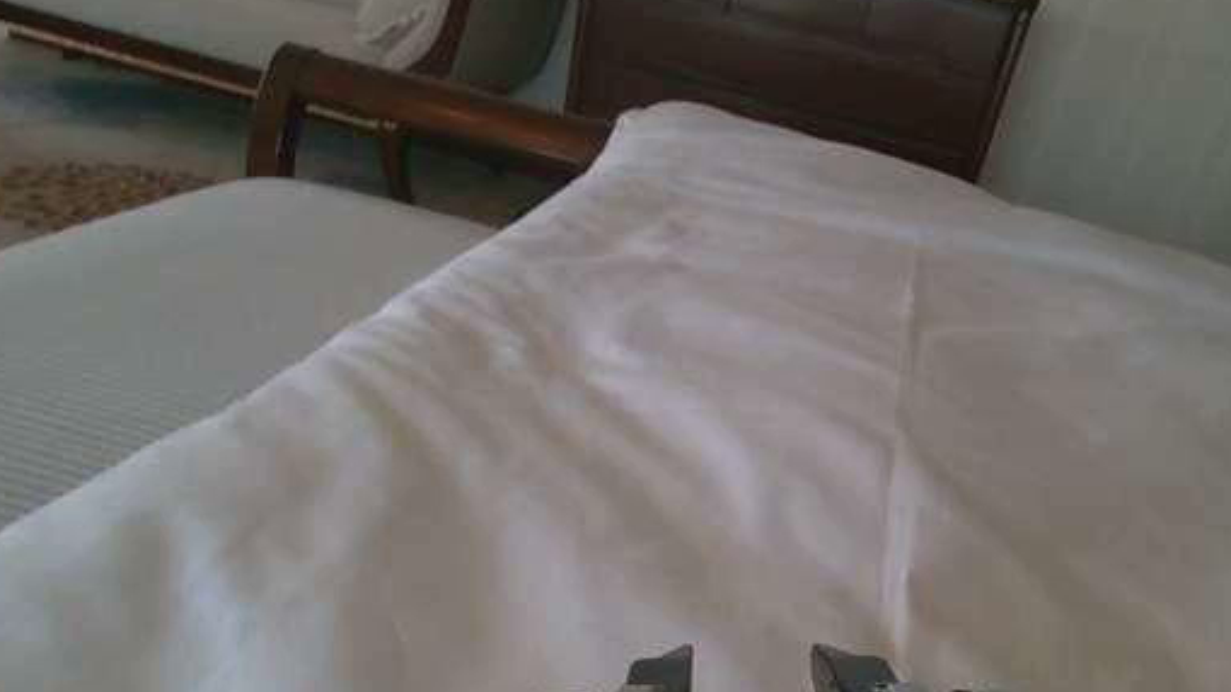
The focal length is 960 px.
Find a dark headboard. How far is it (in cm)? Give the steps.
Position in the image: (816, 35)
Edge pixels: (584, 1), (1011, 71)
Span in pixels = √((1011 - 584)² + (71 - 1)²) = 433 px
True span ≈ 112.0 cm
Depth = focal length × true span / span in pixels = 960 × 112.0 / 433 = 248.3 cm
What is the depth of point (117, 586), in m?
0.277
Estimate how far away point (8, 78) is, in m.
2.840
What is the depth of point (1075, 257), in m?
0.873
